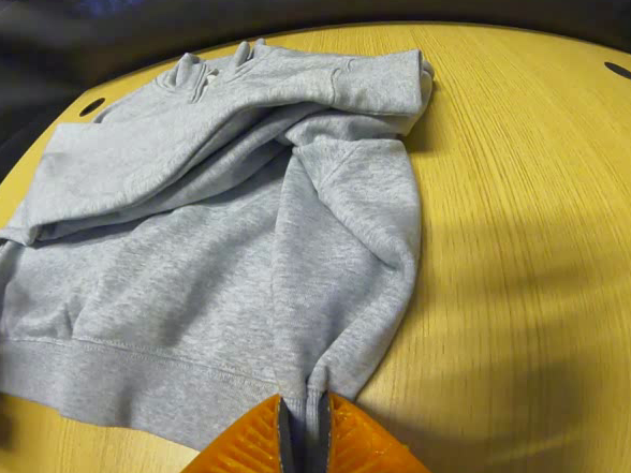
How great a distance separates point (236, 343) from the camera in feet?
0.54

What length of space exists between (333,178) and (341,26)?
0.41 metres

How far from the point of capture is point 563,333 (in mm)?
142

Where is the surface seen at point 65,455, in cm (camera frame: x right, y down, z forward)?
(-16.7, 16.2, 13.8)

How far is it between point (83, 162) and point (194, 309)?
9.04 inches

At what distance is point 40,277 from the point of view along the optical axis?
0.750 ft

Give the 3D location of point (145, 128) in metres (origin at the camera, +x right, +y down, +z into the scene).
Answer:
(-0.163, -0.122, 0.291)

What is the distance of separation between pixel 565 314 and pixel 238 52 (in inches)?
18.05

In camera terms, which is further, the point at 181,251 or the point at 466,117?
the point at 466,117

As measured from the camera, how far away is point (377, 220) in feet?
0.60

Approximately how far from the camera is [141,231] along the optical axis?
0.21m

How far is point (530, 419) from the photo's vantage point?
0.12 metres

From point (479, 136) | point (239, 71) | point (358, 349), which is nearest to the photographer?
point (358, 349)

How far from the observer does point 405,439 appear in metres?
0.13

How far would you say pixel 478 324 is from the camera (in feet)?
0.52

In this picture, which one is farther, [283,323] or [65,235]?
[65,235]

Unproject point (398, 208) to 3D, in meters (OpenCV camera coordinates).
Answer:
(0.047, -0.018, 0.191)

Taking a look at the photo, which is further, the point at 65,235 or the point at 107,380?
the point at 65,235

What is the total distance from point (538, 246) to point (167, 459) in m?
0.25

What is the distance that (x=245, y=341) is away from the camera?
0.541ft

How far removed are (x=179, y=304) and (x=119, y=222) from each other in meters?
0.12

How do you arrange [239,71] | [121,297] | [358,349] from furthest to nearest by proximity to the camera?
[239,71] > [121,297] > [358,349]
